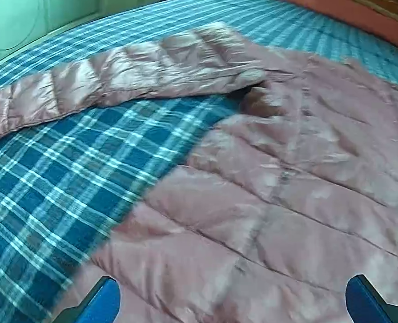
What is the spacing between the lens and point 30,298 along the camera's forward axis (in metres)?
0.141

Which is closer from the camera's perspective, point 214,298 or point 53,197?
point 214,298

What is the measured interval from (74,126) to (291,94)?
24.6cm

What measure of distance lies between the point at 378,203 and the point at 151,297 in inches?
8.27

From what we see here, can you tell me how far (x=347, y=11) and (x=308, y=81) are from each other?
1070mm

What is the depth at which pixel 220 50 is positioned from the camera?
1.140ft

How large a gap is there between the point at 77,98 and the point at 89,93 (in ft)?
0.045

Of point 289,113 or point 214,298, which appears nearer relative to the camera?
point 214,298

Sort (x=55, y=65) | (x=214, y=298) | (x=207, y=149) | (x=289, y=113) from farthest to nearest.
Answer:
(x=55, y=65) → (x=289, y=113) → (x=207, y=149) → (x=214, y=298)

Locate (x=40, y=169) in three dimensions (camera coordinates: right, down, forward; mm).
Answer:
(-140, 2, 213)

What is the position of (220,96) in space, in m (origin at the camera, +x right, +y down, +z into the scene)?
(0.022, -0.075, 0.309)

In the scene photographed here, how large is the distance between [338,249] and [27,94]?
1.130 ft

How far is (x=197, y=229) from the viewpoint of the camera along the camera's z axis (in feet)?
0.581

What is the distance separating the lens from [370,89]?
1.290 feet

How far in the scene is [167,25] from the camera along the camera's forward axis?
0.537 m

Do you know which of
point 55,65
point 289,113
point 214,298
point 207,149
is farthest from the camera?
point 55,65

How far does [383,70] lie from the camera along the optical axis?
1.952ft

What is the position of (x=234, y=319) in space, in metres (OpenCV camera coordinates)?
(0.018, 0.090, 0.137)

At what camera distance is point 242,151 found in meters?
0.233

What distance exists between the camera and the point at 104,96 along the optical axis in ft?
0.908

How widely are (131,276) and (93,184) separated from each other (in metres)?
0.093

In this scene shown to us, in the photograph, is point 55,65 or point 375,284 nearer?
point 375,284

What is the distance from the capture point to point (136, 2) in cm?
191.5
